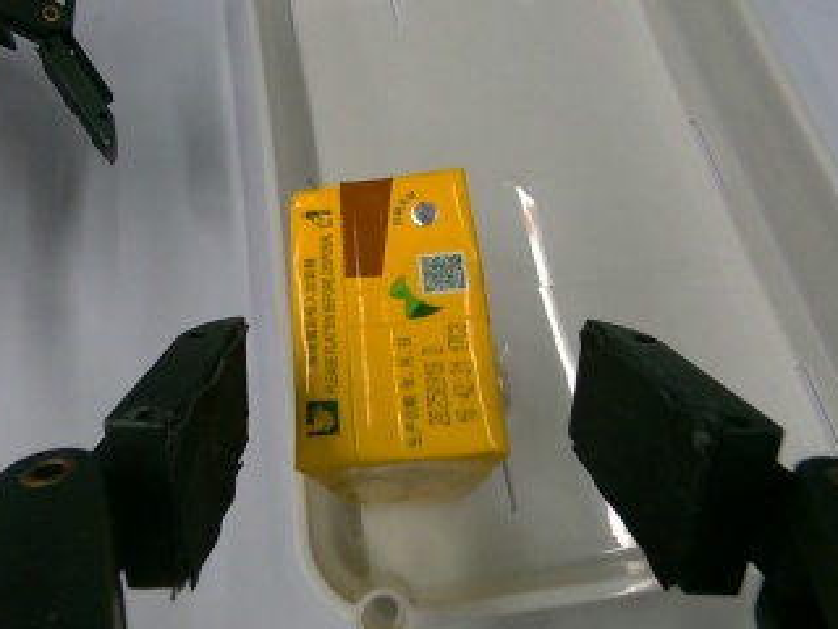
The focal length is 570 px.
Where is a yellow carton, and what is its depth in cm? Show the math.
Position in the image: (399, 438)
Edge pixels: (293, 353), (488, 329)
Size in pixels = √((488 - 293)² + (353 - 329)²) = 196 px
Real size ≈ 4.0 cm
Depth = focal length × real size / size in pixels = 570 × 4.0 / 196 = 11.6 cm
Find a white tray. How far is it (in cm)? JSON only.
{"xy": [669, 218], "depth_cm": 24.5}
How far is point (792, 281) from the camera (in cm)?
22.8
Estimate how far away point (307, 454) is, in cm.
10.8
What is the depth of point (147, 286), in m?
0.25
